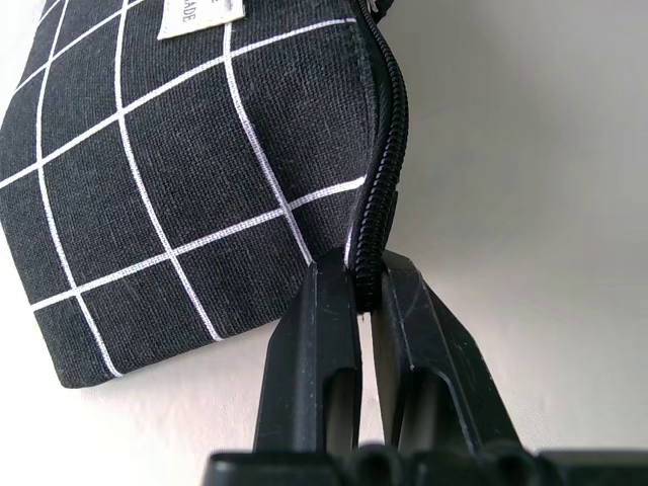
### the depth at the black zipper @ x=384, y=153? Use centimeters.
It's roughly 8.6 centimeters from the lens.

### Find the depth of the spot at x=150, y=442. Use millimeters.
It's roughly 147 millimeters from the lens.

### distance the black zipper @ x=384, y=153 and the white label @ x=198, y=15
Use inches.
Around 3.3 inches, point to point.

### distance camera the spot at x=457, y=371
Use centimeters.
Estimated at 6.1 centimeters.

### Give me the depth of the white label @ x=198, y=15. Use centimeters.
12.5 centimeters, roughly.

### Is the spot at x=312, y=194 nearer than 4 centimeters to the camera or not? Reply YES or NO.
NO.

